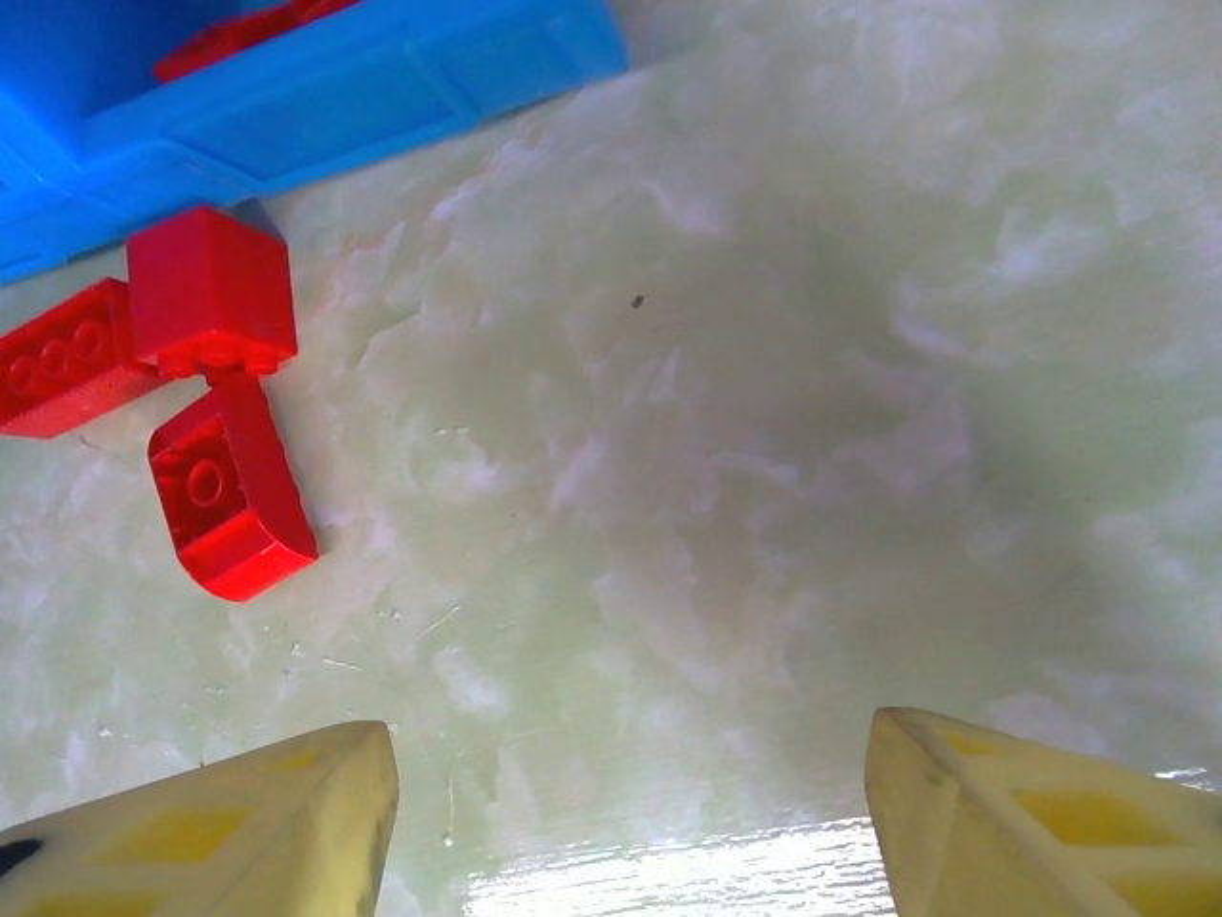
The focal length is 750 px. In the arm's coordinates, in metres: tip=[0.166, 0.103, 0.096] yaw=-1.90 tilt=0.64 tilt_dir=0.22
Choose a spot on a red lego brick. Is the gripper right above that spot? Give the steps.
Red lego brick: pixel (231, 501)
Going straight down, the gripper lands at: (767, 646)
Error right in the picture ≈ -0.144 m
Error up in the picture ≈ 0.039 m
Picture right, in the arm's axes = (cos(yaw), sin(yaw)) = (cos(-1.90), sin(-1.90)) = (-0.323, -0.946)
Picture up, in the arm's axes = (-sin(yaw), cos(yaw)) = (0.946, -0.323)
Move = error right · picture right + error up · picture up = -0.144 · (-0.323, -0.946) + 0.039 · (0.946, -0.323) = (0.083, 0.124) m
New position = tip + move = (0.166, 0.103) + (0.083, 0.124) = (0.249, 0.227) m
Length of the move = √(0.083² + 0.124²) = 0.149 m
Lined up (within 0.02 m)? 0.149 ≥ 0.02, so no
